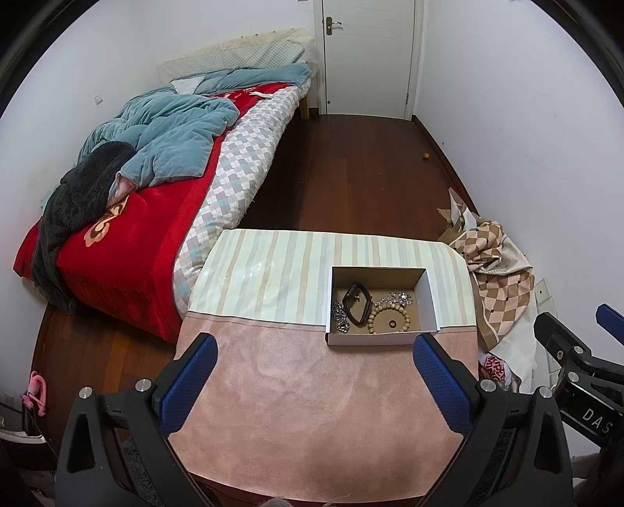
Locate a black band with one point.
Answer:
[357,307]

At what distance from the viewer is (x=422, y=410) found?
0.314 metres

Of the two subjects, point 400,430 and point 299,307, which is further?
point 299,307

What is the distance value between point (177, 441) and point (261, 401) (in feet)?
0.617

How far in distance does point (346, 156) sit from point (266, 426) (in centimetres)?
158.4

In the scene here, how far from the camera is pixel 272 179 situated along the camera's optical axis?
4.506 feet

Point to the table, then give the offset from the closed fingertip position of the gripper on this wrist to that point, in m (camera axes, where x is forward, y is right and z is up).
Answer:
(312,390), offset (0.219, -0.003, -0.169)

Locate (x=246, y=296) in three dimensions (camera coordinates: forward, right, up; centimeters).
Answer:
(45.1, -13.1, -6.3)

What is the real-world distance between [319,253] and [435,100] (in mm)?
1807

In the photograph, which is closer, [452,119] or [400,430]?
[400,430]

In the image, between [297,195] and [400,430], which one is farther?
[297,195]

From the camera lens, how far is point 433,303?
35.0cm

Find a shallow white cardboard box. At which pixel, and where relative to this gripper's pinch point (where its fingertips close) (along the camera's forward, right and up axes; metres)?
(380, 339), offset (0.222, 0.104, -0.082)

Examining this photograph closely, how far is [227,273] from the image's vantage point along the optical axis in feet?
1.579

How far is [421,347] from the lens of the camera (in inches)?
3.95

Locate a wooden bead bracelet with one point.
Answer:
(389, 318)

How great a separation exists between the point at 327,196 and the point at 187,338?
3.469 feet

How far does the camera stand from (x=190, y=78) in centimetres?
145.4

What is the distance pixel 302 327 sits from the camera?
1.355ft

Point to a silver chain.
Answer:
(339, 318)

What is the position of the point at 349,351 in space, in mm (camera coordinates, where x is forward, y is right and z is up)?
(384, 60, -149)

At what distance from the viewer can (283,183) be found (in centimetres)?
134.5
